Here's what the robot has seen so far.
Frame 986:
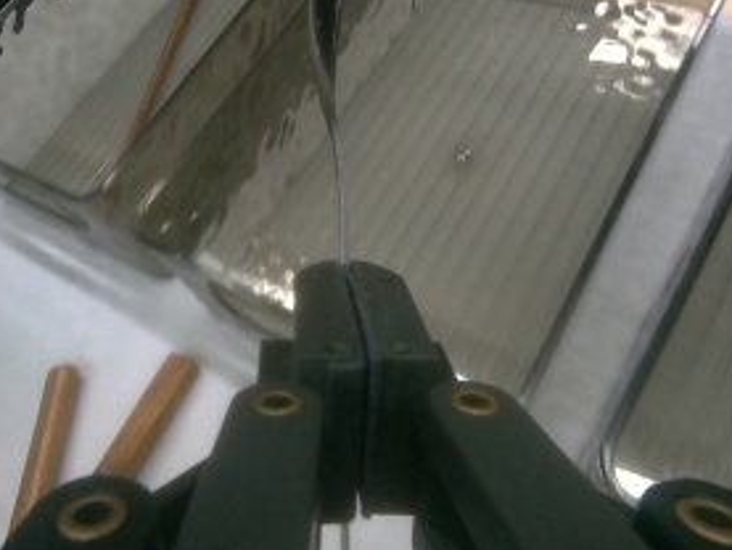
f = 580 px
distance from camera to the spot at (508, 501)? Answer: About 56 millimeters.
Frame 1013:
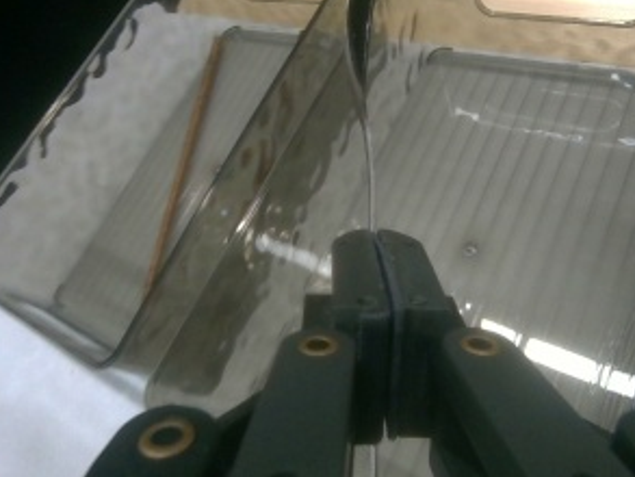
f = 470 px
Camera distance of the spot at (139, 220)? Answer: About 332 millimeters.
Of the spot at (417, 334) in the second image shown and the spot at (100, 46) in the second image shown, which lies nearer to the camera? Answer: The spot at (417, 334) in the second image shown.
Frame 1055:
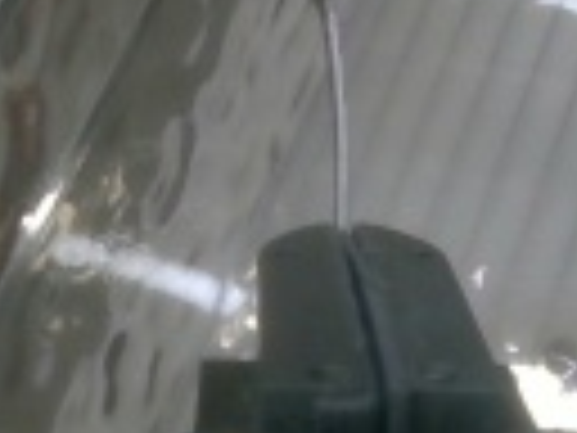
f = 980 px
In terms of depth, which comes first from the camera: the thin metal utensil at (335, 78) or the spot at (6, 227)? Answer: The spot at (6, 227).
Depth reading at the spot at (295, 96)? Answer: About 232 millimeters.
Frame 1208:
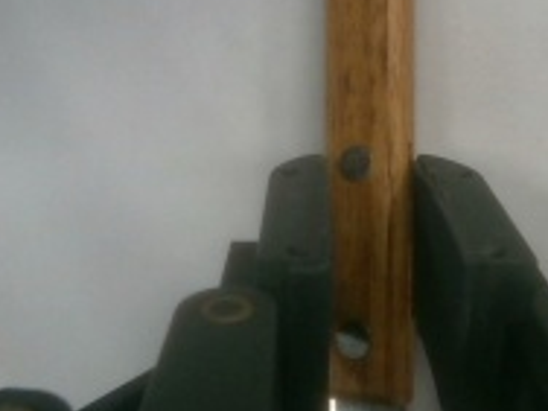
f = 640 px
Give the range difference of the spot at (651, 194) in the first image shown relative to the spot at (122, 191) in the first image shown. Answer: About 39 millimeters.
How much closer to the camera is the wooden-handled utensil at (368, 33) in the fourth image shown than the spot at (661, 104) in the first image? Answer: 207 millimeters.
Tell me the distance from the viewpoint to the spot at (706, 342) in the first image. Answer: About 237 millimeters.
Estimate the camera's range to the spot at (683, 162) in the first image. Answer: About 276 millimeters.
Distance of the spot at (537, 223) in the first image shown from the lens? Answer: About 271 millimeters.
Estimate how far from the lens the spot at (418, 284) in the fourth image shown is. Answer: About 85 millimeters.
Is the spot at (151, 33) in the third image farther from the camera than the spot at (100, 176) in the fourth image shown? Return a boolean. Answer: True
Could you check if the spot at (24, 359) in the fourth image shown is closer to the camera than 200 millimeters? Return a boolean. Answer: True
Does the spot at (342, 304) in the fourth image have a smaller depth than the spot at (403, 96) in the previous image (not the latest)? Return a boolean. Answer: True
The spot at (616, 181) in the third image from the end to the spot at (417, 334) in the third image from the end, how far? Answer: About 205 millimeters.
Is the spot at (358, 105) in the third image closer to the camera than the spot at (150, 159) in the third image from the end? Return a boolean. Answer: True
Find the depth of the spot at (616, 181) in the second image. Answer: About 229 millimeters.
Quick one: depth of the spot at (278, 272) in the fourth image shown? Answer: About 69 millimeters.
